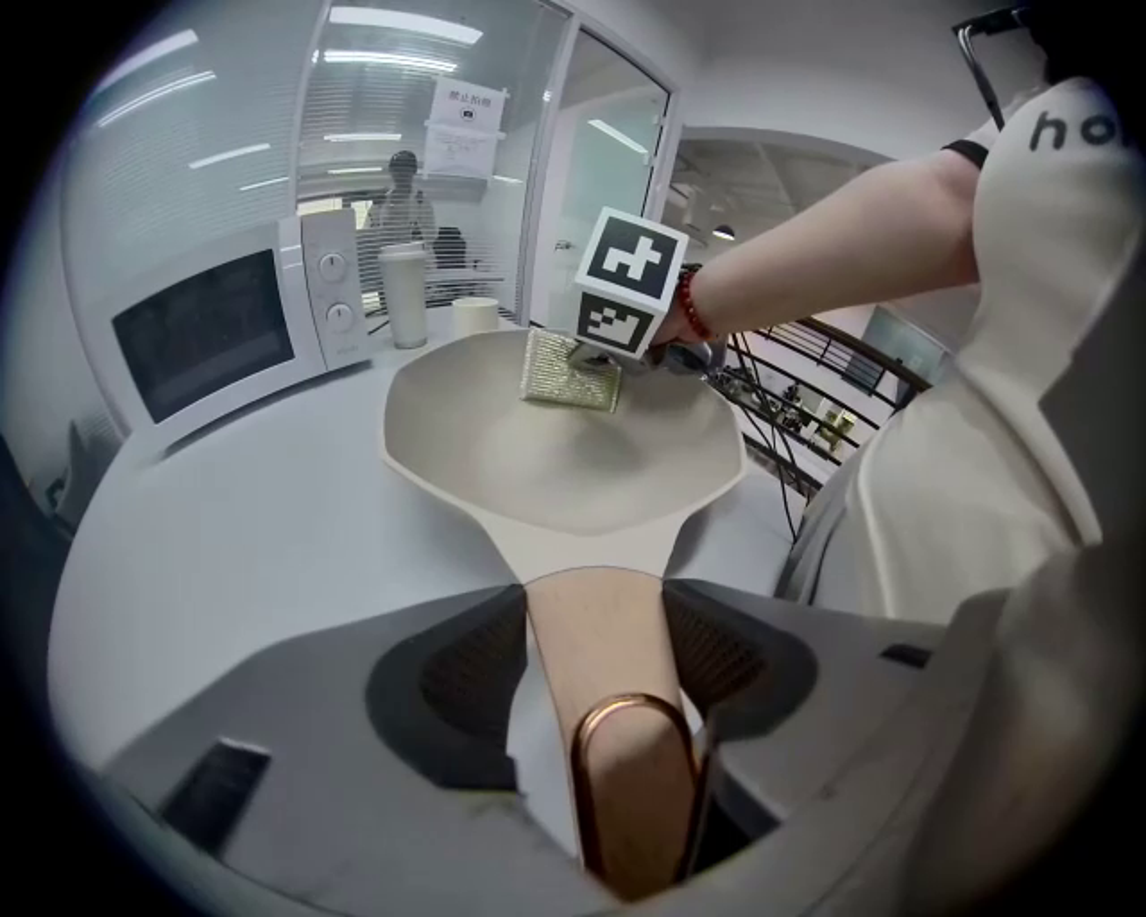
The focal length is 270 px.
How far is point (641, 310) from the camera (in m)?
0.168
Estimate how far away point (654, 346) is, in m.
0.245
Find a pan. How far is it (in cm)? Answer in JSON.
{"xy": [554, 459], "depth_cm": 28.5}
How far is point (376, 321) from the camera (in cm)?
56.5
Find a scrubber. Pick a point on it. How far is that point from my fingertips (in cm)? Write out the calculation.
Where the fingertips would meet: at (609, 572), depth ≈ 11.0 cm
Scrubber: at (568, 371), depth ≈ 34.1 cm
Ahead = object depth − fingertip depth = 34.1 − 11.0 = 23.1 cm
Right of the fingertips ≈ -3.7 cm
Down from the fingertips ≈ -15.4 cm
Total distance = √(ahead² + right² + down²) = √(23.1² + (-3.7)² + (-15.4)²) = 28.0 cm
